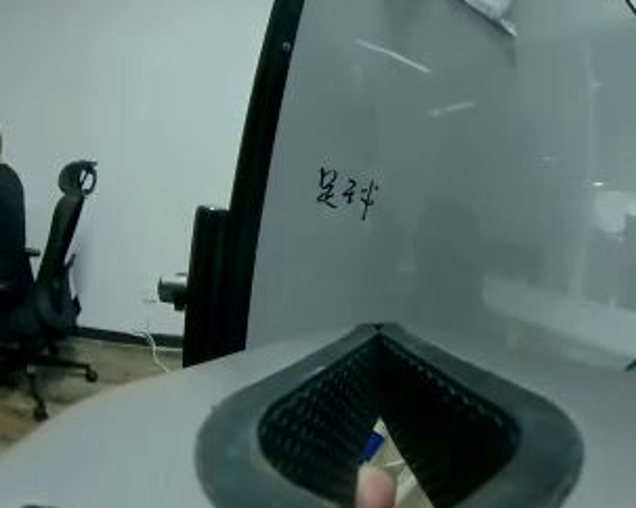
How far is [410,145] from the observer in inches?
9.16

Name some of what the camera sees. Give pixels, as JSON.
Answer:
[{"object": "holder", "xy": [370, 446]}]

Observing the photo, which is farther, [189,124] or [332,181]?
[189,124]

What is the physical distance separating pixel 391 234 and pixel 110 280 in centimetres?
216.5

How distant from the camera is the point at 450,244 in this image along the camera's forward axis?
0.882ft

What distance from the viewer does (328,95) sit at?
0.663 feet

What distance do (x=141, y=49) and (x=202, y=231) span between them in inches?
85.81

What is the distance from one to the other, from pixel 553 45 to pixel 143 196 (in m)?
2.117

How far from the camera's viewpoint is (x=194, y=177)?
76.35 inches

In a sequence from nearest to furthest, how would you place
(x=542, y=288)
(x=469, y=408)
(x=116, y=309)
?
(x=469, y=408)
(x=542, y=288)
(x=116, y=309)

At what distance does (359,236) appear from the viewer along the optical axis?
0.772 feet

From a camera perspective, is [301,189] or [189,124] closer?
[301,189]

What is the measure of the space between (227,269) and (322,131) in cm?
11.1

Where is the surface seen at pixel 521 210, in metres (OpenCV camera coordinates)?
(0.220, -0.038, 0.297)

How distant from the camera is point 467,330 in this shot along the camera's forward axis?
30.0 cm

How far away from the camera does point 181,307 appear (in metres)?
0.200

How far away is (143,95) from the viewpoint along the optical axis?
5.662 ft

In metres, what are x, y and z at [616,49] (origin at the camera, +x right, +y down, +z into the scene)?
(0.550, -0.353, 0.338)
